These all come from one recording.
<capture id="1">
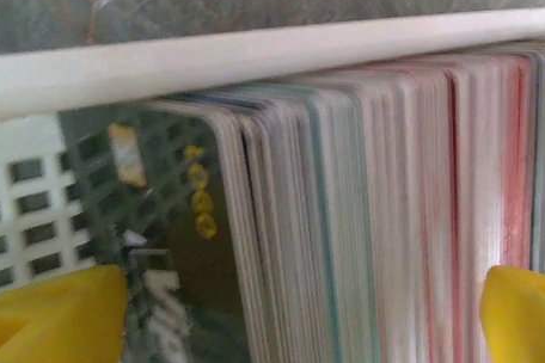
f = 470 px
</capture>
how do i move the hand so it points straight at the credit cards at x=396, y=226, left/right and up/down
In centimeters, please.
right by 1.7 cm / up by 1.4 cm

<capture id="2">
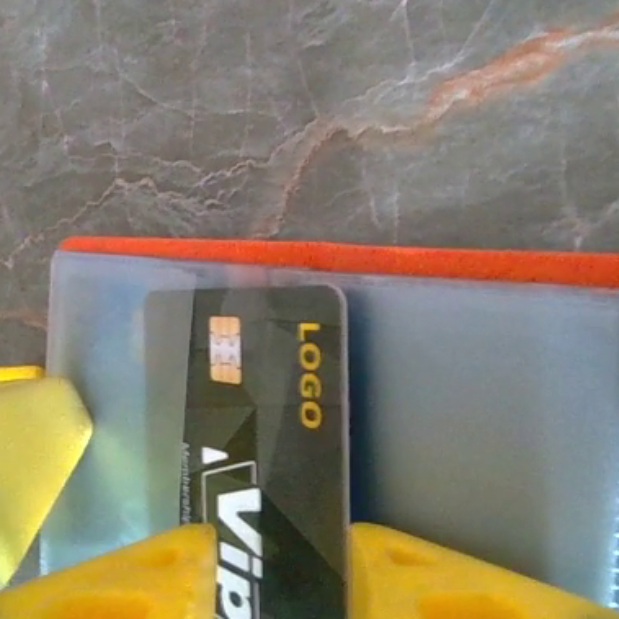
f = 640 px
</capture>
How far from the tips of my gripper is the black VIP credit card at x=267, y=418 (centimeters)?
2.0 cm

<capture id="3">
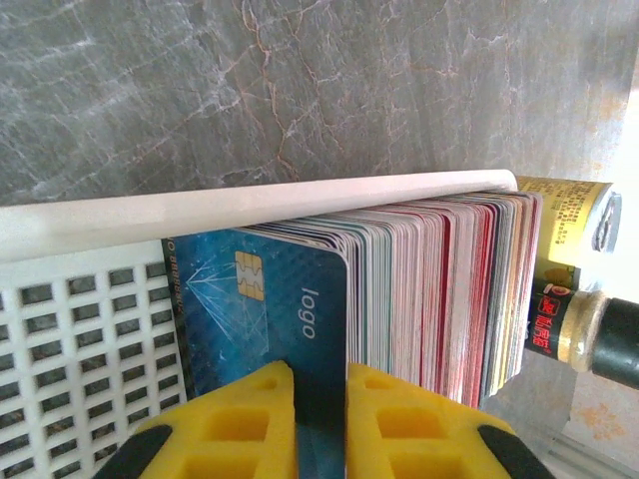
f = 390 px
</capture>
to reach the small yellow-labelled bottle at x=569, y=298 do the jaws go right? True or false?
true

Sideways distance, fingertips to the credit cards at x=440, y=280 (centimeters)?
right by 3.3 cm

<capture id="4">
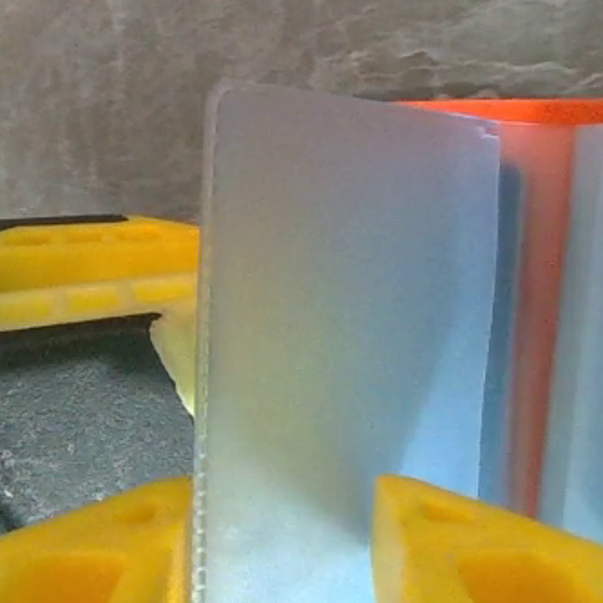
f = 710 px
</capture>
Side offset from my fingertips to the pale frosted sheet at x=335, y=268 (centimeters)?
right by 0.6 cm

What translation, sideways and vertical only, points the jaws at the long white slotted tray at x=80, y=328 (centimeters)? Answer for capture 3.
left by 6.4 cm / up by 0.7 cm

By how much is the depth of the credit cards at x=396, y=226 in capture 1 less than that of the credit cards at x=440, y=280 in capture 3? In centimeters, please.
2.4 cm

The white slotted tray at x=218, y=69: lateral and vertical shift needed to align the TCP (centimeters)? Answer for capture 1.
left by 1.6 cm / up by 4.2 cm

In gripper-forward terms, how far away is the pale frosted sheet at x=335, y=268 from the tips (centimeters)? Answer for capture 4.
1.2 cm

